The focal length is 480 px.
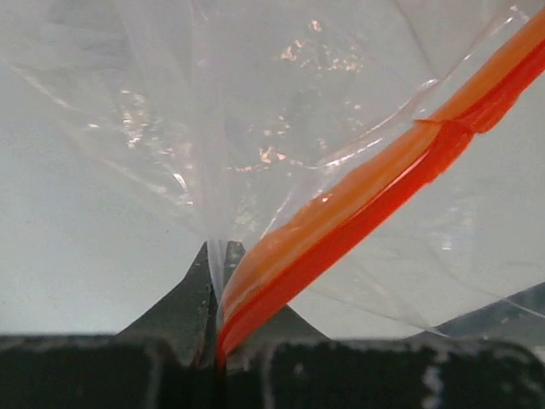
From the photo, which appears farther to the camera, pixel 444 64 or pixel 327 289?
pixel 327 289

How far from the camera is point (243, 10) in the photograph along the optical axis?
306mm

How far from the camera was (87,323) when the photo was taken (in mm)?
342

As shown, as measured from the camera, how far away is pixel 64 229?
0.33 m

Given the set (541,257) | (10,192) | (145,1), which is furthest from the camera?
(541,257)

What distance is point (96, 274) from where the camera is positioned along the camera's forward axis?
33.4 centimetres

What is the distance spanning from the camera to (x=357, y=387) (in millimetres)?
33

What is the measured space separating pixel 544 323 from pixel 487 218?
86mm

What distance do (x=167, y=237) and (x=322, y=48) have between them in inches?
6.50

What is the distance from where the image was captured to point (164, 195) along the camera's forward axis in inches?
12.84

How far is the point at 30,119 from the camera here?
0.31m

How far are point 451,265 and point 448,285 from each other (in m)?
0.01

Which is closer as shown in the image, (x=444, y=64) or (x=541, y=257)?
(x=444, y=64)

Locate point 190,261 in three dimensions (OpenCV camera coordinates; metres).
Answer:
(-0.059, 0.040, 0.336)

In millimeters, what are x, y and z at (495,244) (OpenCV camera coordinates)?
(152, 27, 344)

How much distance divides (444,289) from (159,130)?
22.6 cm

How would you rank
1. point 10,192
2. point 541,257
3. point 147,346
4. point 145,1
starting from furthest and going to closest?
point 541,257, point 10,192, point 145,1, point 147,346

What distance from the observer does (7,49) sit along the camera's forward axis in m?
0.30

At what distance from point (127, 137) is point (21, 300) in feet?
0.47

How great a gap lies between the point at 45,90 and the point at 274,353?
12.66 inches

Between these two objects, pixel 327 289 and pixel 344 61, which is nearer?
pixel 344 61

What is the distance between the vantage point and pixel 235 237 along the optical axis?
1.105 feet

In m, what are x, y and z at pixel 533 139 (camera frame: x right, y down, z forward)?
(0.171, -0.043, 0.330)
